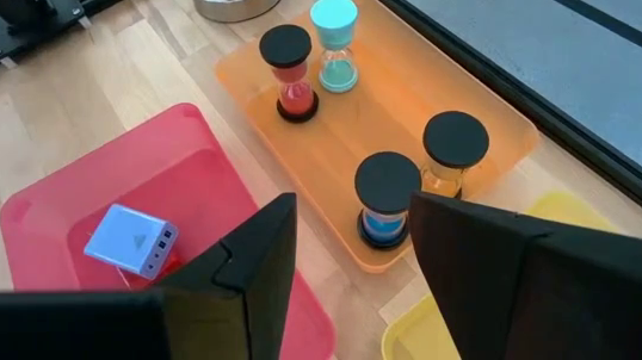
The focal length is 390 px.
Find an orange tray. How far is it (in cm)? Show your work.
Location: (414, 85)
Endpoints: (291, 174), (442, 53)
Apparent span = sqrt((442 - 291)**2 + (174 - 53)**2) = 193 px
Actual span ~ 21.3 cm
Depth = focal length * actual span / apparent span = 390 * 21.3 / 193 = 43.0 cm
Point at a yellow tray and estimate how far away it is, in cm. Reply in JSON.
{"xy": [417, 340], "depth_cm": 30.8}
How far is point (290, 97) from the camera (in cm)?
40.0
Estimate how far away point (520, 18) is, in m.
1.573
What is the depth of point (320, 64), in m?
0.461
